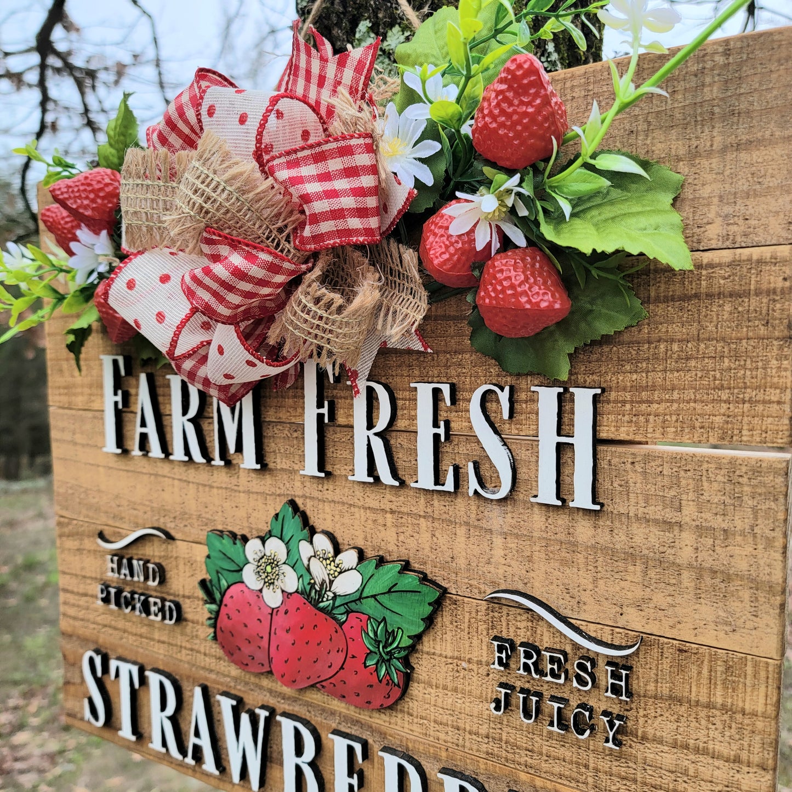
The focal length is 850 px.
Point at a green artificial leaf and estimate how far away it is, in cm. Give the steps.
Position in the image: (565, 334)
Edge pixels: (492, 357), (637, 298)
Size in the image = √((637 - 492)² + (357 - 298)²) = 157 px
Physical size ≈ 7.1 cm
Distance from the camera = focal length · physical size / size in the image = 850 · 7.1 / 157 = 38.4 cm
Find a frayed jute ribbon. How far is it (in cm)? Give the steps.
Position in the image: (231, 202)
Edge pixels: (181, 180), (307, 254)
Size in the image = √((307 - 181)² + (254 - 180)²) = 146 px
Physical size ≈ 6.8 cm
Distance from the camera = focal length · physical size / size in the image = 850 · 6.8 / 146 = 39.6 cm
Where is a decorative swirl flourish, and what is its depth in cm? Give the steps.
Position in the image: (565, 623)
Edge pixels: (493, 592), (626, 655)
Size in the image = √((626 - 493)² + (655 - 592)²) = 147 px
Physical size ≈ 7.0 cm
Distance from the camera = focal length · physical size / size in the image = 850 · 7.0 / 147 = 40.5 cm
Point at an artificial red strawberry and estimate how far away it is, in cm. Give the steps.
Position in the image: (519, 115)
Edge pixels: (507, 167), (532, 55)
Size in the image = √((532 - 507)² + (167 - 55)²) = 115 px
Physical size ≈ 4.8 cm
Distance from the camera = focal length · physical size / size in the image = 850 · 4.8 / 115 = 35.5 cm
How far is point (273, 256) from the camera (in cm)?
38.8
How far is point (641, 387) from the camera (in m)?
0.382
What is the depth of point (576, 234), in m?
0.356
